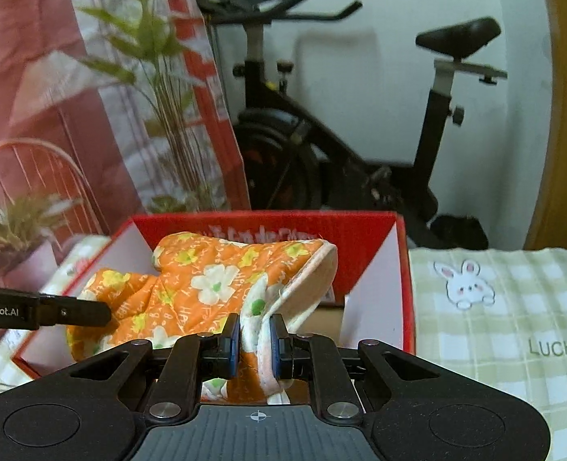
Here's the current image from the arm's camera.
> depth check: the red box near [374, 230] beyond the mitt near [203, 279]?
yes
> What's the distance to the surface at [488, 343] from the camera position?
I'd say 25.6 cm.
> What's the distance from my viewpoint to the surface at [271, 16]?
The depth is 56.9 cm.
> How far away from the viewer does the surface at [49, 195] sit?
Close to 50.0 cm.
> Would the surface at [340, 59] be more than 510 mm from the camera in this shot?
yes
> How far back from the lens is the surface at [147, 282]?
The depth is 19.8 cm.
